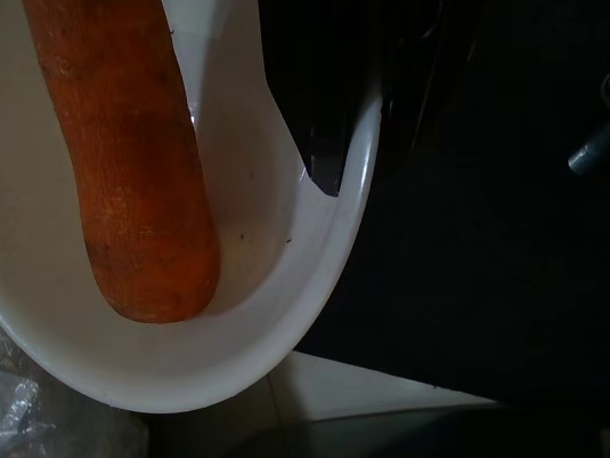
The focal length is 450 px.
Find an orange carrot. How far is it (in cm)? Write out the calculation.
Pixel: (130, 149)
Edge pixels: (68, 150), (191, 118)
Span in the image = √((191 - 68)² + (150 - 118)²) = 127 px
Physical span ≈ 3.1 cm
Distance from the camera = focal length × physical span / span in the image = 450 × 3.1 / 127 = 11.0 cm
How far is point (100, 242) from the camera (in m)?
0.12
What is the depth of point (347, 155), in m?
0.08
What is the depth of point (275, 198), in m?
0.15
